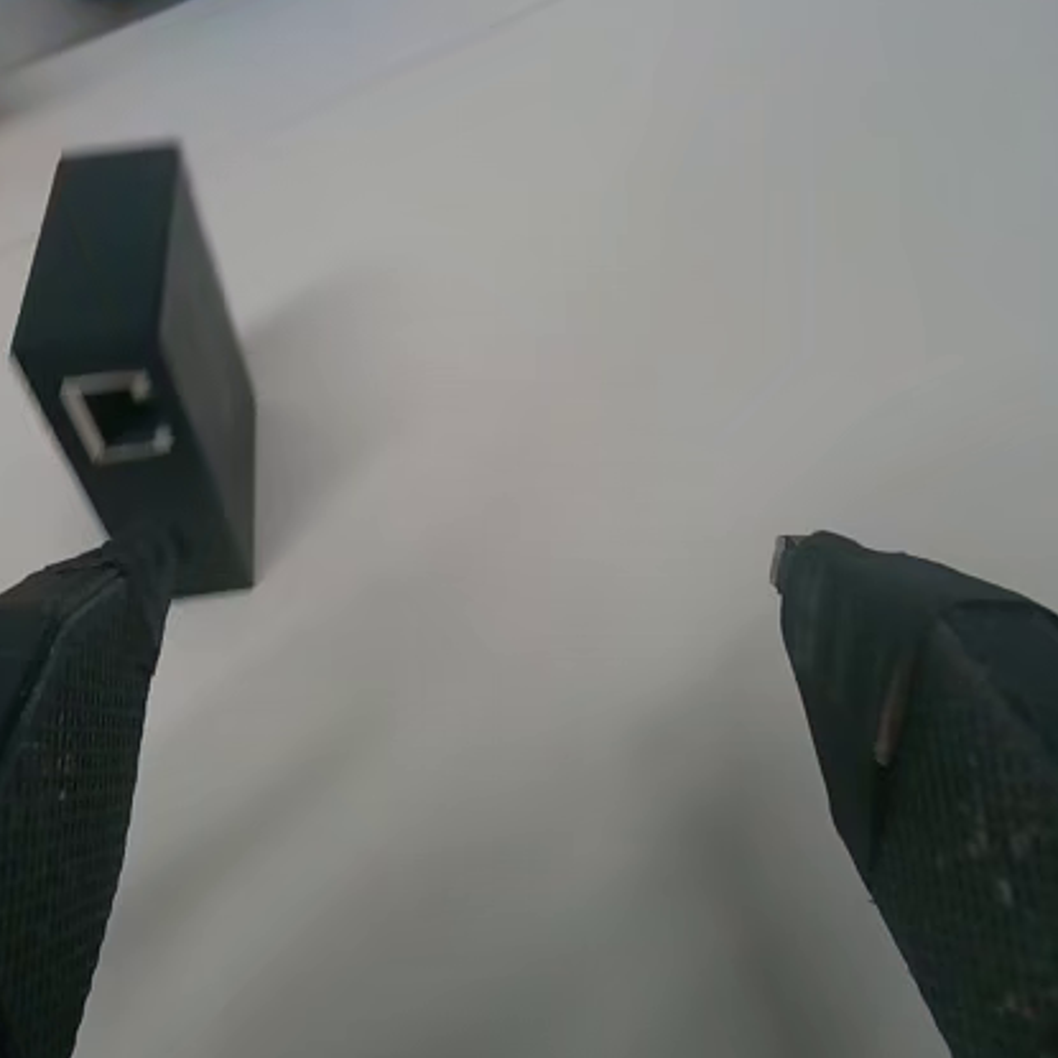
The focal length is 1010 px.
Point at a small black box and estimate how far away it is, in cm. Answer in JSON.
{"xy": [128, 355], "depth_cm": 13.0}
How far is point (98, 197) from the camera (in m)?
0.148
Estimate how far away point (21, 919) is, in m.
0.065
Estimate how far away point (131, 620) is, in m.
0.091
